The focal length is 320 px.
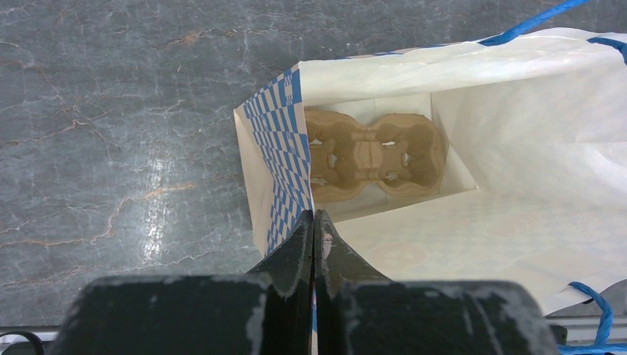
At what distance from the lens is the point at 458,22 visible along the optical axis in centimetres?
46.6

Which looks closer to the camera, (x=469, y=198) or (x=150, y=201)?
(x=150, y=201)

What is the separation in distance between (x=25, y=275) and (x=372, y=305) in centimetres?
43.7

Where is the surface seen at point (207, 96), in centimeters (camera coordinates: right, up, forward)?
(-12.9, 9.5, 37.0)

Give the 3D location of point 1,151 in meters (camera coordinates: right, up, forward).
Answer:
(-0.317, 0.027, 0.316)

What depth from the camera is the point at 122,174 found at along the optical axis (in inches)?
13.75

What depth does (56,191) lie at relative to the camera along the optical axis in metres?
0.332

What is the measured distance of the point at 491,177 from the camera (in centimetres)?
39.0

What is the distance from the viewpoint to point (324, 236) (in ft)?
0.354

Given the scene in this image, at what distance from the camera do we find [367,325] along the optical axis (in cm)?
3.1

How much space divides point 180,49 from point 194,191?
163 millimetres

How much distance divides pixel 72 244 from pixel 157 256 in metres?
0.085

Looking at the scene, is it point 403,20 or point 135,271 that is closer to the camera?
point 135,271

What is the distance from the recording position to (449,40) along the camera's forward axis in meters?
0.464

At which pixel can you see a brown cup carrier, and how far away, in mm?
(373, 154), 385 mm

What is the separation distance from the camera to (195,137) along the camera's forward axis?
14.54 inches

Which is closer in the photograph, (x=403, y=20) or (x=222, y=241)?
(x=222, y=241)

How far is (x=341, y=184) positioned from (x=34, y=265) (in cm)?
34.0
